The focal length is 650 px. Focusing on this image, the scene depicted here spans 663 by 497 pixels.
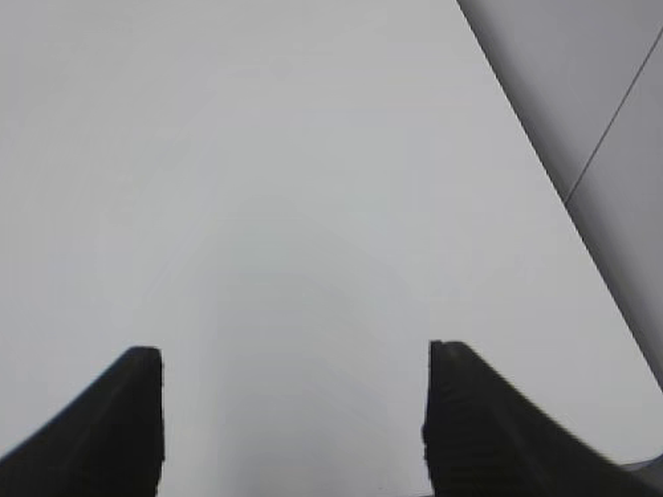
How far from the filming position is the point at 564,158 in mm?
481

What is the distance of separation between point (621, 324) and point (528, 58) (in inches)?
8.80

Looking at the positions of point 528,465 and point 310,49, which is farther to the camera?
point 310,49

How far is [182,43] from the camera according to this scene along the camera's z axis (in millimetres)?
550

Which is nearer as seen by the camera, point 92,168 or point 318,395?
point 318,395

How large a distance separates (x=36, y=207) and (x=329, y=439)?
250mm

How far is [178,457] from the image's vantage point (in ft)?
1.136

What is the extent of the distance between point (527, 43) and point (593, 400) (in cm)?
28.4

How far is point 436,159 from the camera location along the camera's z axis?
1.626ft

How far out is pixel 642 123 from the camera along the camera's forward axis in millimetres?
393

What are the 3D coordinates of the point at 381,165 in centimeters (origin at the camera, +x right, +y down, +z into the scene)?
(3.7, -6.2, 48.8)

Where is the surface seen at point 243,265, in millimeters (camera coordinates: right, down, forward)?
(-58, 11, 423)

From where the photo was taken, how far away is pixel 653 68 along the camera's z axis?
378 millimetres

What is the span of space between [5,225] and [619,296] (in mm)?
405

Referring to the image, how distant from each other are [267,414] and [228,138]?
0.221m

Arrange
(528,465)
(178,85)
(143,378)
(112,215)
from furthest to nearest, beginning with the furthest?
(178,85), (112,215), (143,378), (528,465)

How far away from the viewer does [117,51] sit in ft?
1.759

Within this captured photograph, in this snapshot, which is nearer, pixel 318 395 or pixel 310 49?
pixel 318 395

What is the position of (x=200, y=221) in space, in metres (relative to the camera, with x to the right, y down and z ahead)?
(-0.089, -0.018, 0.440)

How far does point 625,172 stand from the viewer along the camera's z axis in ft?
1.361

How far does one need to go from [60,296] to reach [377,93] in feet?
0.960

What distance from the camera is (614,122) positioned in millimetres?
418

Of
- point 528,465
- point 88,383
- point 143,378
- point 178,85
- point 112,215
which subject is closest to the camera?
point 528,465
